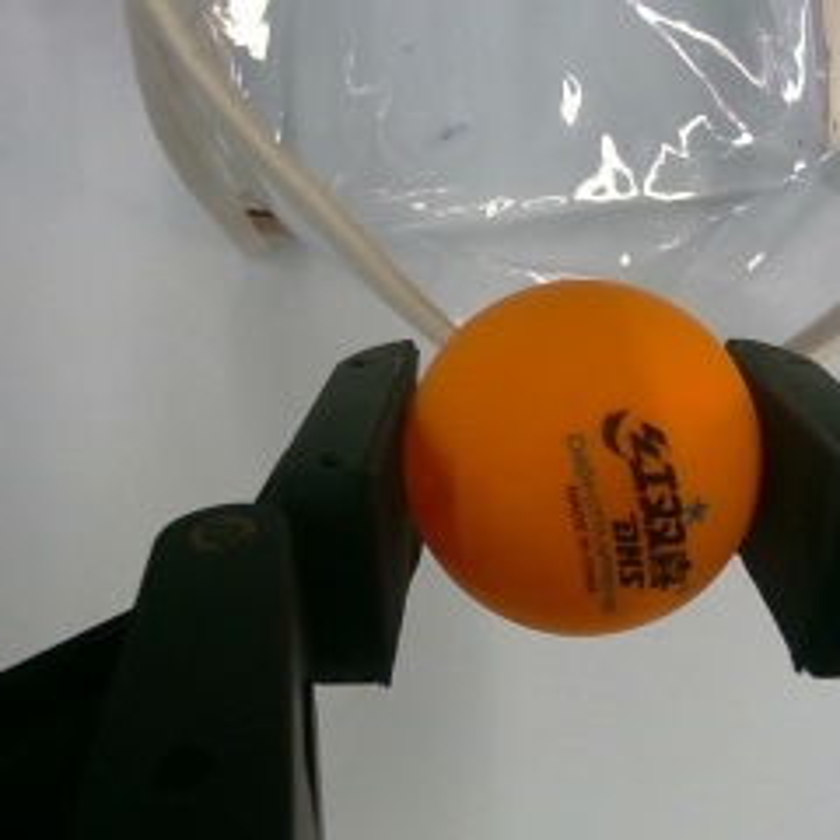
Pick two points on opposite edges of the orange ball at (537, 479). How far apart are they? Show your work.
Physical size ≈ 4.2 cm
Endpoints: (424, 536), (741, 378)
Apparent size = sqrt((741 - 424)^2 + (536 - 378)^2) = 354 px
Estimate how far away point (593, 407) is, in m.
0.082
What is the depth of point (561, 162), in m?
0.310
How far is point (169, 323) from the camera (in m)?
0.320
